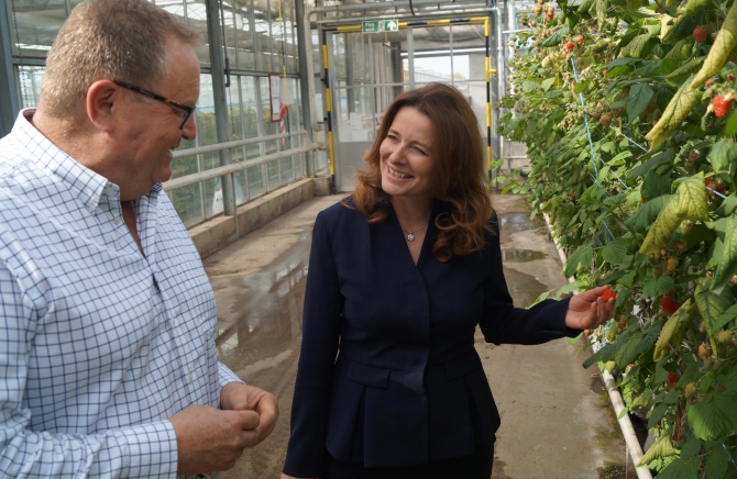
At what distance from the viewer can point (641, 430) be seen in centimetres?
376

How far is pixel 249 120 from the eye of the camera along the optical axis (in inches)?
437

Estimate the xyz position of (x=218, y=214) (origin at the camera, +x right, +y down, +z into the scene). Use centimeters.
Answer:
(-186, -31, 984)

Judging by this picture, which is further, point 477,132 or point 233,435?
point 477,132

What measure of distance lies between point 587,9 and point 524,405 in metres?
2.73

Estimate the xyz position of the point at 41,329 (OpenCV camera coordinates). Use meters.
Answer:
(-0.54, 0.15, 1.30)

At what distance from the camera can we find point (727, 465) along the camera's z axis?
1.68m

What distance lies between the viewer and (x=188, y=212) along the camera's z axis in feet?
29.3

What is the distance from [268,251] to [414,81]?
5.34m

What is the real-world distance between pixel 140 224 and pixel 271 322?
469 centimetres

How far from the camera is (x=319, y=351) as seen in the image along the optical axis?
2.03 metres

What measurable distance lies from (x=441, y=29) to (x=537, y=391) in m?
11.1

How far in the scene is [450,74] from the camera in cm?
1391

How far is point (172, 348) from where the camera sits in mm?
1553

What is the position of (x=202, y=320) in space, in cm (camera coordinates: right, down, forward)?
(-35, 17, 169)

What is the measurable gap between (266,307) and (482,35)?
8.03m

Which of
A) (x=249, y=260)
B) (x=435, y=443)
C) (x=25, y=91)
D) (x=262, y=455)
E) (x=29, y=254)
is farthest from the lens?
(x=249, y=260)

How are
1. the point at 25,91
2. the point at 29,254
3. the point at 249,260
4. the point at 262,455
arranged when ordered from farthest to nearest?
1. the point at 249,260
2. the point at 25,91
3. the point at 262,455
4. the point at 29,254

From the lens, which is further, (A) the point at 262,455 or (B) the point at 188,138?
(A) the point at 262,455

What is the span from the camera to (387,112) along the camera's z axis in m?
2.12

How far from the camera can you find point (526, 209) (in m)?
11.2

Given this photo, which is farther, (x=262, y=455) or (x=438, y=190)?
(x=262, y=455)

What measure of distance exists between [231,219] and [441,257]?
796cm
